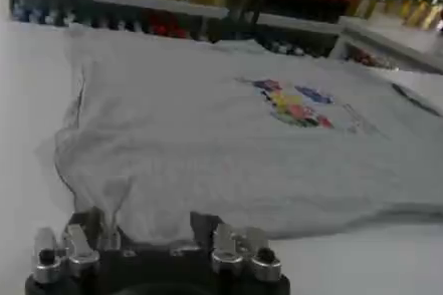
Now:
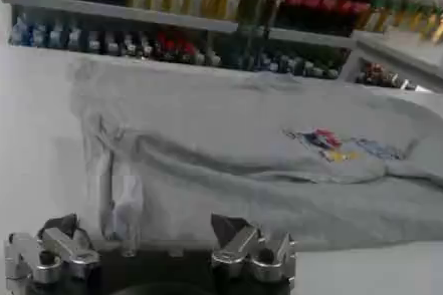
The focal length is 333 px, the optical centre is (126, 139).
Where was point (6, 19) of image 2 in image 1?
[3, 5]
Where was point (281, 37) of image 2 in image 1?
[270, 23]
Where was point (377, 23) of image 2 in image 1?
[367, 10]
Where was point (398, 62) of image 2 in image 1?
[380, 46]
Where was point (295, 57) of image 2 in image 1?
[286, 44]
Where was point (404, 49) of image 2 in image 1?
[386, 34]
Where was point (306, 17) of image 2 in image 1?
[297, 3]
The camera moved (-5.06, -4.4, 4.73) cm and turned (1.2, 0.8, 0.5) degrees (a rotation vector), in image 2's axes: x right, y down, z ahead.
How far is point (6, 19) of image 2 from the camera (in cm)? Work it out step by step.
In image 1: (3, 5)
Lens distortion: small
With the camera's turn undone = (3, 5) rotated by (-1.2, -0.8, -0.5) degrees = (-2, 13)
Shift in x = -2 - 6 = -8 px, too small to triangulate
Estimated depth ≈ 127.7 cm
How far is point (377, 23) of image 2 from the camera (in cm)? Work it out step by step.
In image 1: (367, 10)
Lens distortion: small
With the camera's turn undone = (367, 10) rotated by (-1.2, -0.8, -0.5) degrees = (357, 17)
Shift in x = 357 - 377 = -20 px
Pixels from centre = 357 - 126 = 231 px
Depth = (focal length · move right - pixels from centre · move ahead) / shift = (333 · (-5.06) - 231 · 4.73) / (-20) = (-1684.98 - 1092.63) / (-20) = -2777.61 / (-20) = 138.9 cm
